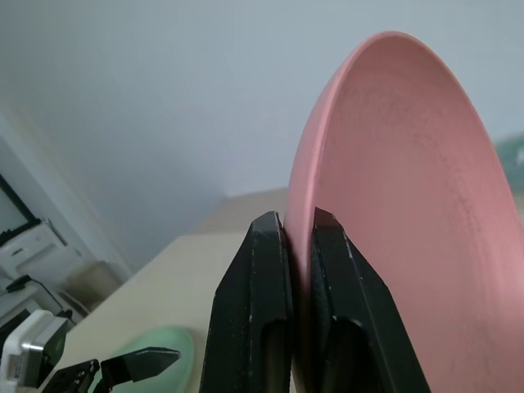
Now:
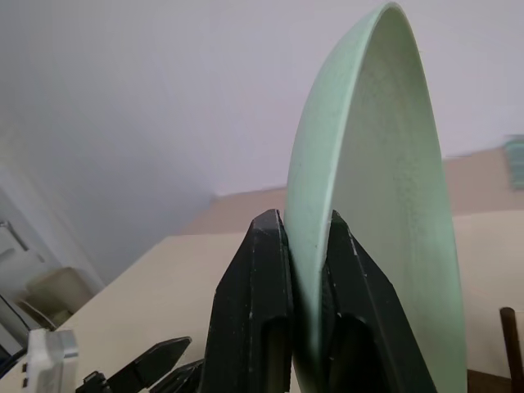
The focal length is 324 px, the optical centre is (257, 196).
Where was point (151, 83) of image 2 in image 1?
[165, 95]
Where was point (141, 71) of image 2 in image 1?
[155, 85]
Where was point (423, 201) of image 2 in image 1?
hidden
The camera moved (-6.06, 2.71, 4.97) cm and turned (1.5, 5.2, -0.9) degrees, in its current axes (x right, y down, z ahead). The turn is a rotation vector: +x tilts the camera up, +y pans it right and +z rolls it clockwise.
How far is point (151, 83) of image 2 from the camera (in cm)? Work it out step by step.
Same point in image 1: (165, 95)
Lens distortion: small
With the camera's turn undone = (165, 95) rotated by (-1.5, -5.2, 0.9) degrees = (135, 100)
Parallax in y = 100 − 83 = 17 px
Pixels from centre = 100 − 196 = -96 px
Depth = (focal length × move down − pixels from centre × move ahead) ÷ parallax = (324 × 2.71 − (-96) × 4.97) ÷ 17 = (878.04 − (-477.12)) ÷ 17 = 1355.16 ÷ 17 = 79.7 cm
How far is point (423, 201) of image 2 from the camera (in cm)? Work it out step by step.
Same point in image 1: hidden, so can't triangulate
Depth ≈ 18.8 cm
